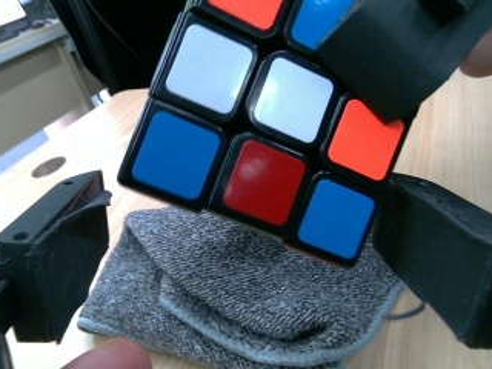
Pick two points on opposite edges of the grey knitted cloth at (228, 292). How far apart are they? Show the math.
Actual size ≈ 16.6 cm
Opposite edges: (104, 268), (380, 323)
Apparent size = √((380 − 104)² + (323 − 268)²) = 281 px
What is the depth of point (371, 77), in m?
0.07
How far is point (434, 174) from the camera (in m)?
0.25
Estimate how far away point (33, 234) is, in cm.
7.2
